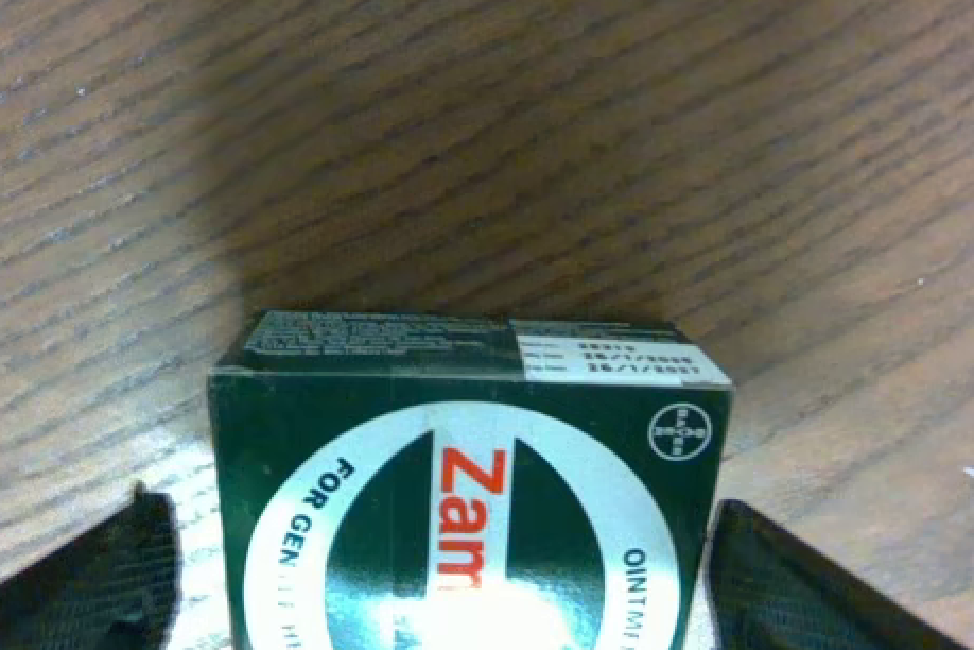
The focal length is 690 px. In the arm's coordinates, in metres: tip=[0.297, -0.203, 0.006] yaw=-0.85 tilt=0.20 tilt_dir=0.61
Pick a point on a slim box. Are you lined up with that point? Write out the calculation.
Slim box: pixel (470, 462)
Going straight down, the gripper lands at: (439, 553)
Gap right in the picture ≈ 0.003 m
Gap up in the picture ≈ 0.021 m
Picture right, in the arm's axes = (cos(yaw), sin(yaw)) = (cos(-0.85), sin(-0.85)) = (0.660, -0.751)
Picture up, in the arm's axes = (-sin(yaw), cos(yaw)) = (0.751, 0.660)
Move = gap right × picture right + gap up × picture up = 0.003 × (0.660, -0.751) + 0.021 × (0.751, 0.660) = (0.018, 0.012) m
New position = tip + move = (0.297, -0.203) + (0.018, 0.012) = (0.315, -0.191) m
Distance to move = √(0.018² + 0.012²) = 0.022 m
Lined up (within 0.02 m)? 0.022 ≥ 0.02, so no
